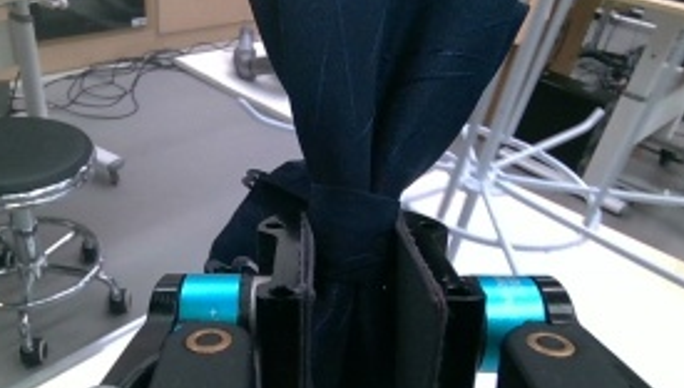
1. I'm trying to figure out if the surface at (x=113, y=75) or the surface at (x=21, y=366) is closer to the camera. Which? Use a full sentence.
The nearer to the camera, of the surface at (x=113, y=75) and the surface at (x=21, y=366), is the surface at (x=21, y=366).
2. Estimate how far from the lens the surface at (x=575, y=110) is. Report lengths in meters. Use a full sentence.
The distance from the camera to the surface at (x=575, y=110) comes out to 2.07 meters.
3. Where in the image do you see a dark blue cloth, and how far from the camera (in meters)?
(x=379, y=70), 0.09 meters
